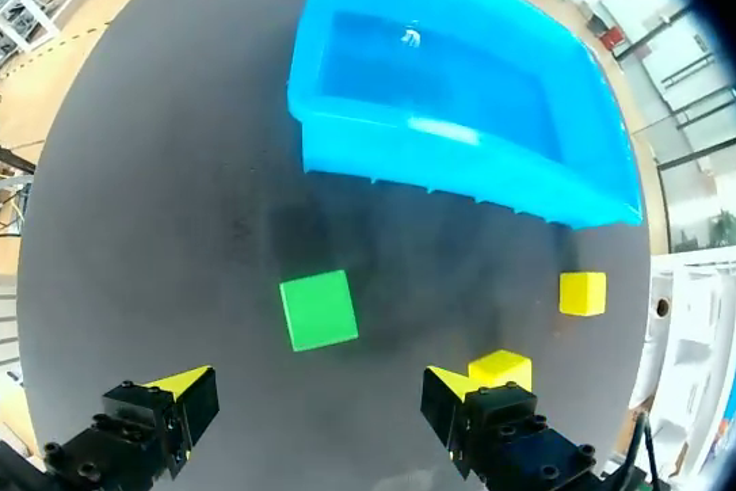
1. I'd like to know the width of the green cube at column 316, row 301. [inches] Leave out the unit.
1.1
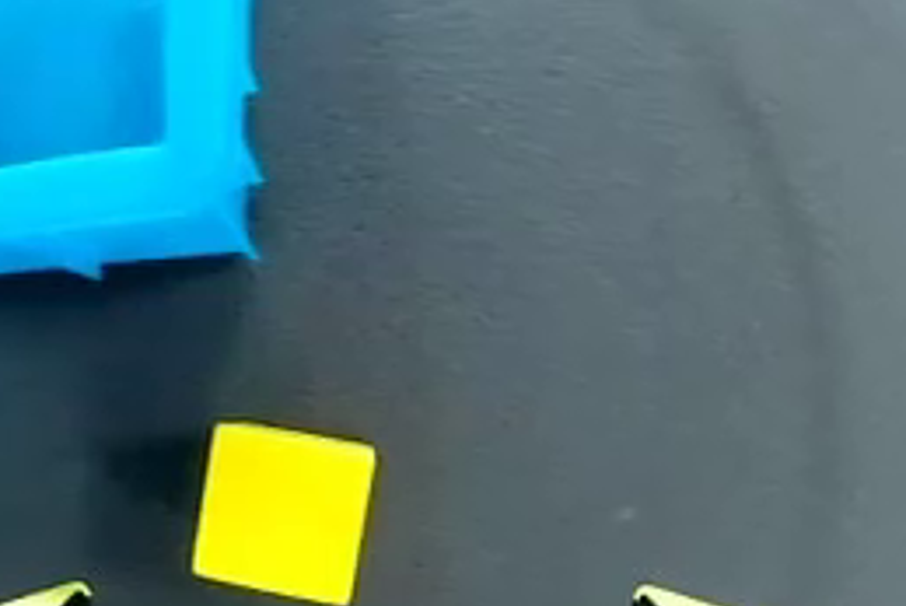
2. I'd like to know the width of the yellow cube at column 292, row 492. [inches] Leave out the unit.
1.2
